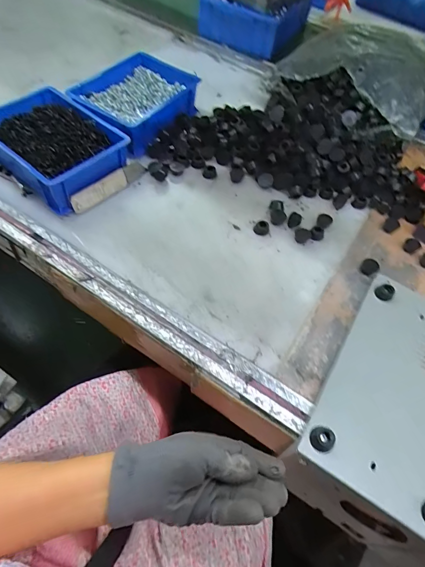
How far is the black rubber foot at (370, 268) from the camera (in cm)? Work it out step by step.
Edge pixels: (359, 267), (379, 267)
Actual size ≈ 2.9 cm
Size in the image = 379 − 359 = 20 px
Focal length ≈ 350 px
Depth = focal length × actual size ÷ size in the image = 350 × 2.9 ÷ 20 = 50.8 cm
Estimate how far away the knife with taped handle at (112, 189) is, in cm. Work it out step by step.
Edge pixels: (72, 208), (144, 166)
Actual size ≈ 12.7 cm
Size in the image = √((144 − 72)² + (208 − 166)²) = 83 px
Depth = focal length × actual size ÷ size in the image = 350 × 12.7 ÷ 83 = 53.6 cm
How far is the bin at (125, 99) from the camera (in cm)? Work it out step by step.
Edge pixels: (66, 93), (199, 79)
Actual size ≈ 23.6 cm
Size in the image = √((199 − 66)² + (93 − 79)²) = 134 px
Depth = focal length × actual size ÷ size in the image = 350 × 23.6 ÷ 134 = 61.6 cm
